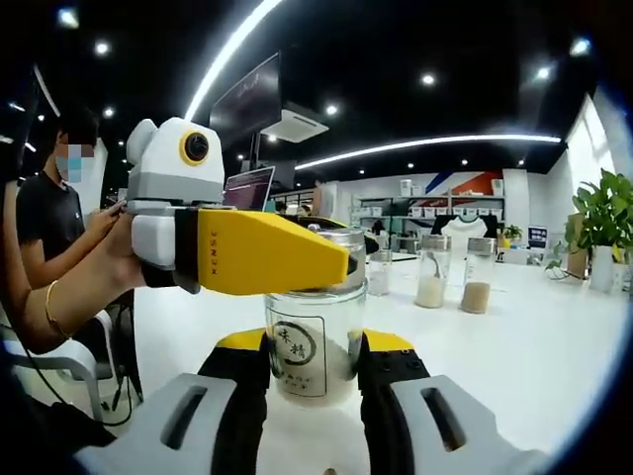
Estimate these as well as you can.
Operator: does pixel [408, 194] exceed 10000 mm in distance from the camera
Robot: no
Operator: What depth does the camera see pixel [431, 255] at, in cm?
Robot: Around 29.7 cm.
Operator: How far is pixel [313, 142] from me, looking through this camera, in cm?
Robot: Depth: 436.6 cm.
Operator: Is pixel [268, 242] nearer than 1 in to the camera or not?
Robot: no
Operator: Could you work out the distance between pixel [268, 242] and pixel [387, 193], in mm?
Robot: It's about 5821 mm.
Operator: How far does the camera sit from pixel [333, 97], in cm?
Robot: Around 267.6 cm.
